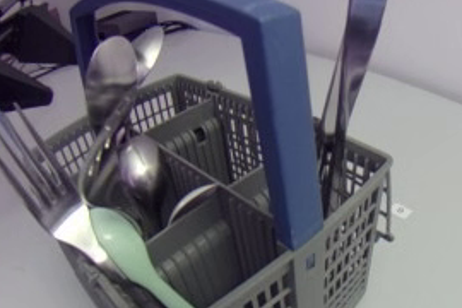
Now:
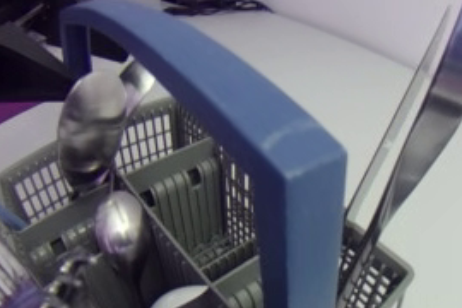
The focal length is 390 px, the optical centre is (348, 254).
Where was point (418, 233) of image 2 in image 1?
hidden
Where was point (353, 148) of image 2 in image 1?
hidden
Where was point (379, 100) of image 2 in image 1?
hidden
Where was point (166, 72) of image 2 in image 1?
moved
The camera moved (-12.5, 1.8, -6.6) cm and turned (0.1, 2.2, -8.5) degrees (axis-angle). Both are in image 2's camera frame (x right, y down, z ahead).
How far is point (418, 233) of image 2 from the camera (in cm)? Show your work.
In image 1: hidden, so can't triangulate
Depth by eye: about 37.1 cm
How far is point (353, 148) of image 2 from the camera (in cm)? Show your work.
In image 1: hidden, so can't triangulate
Depth by eye: about 45.1 cm
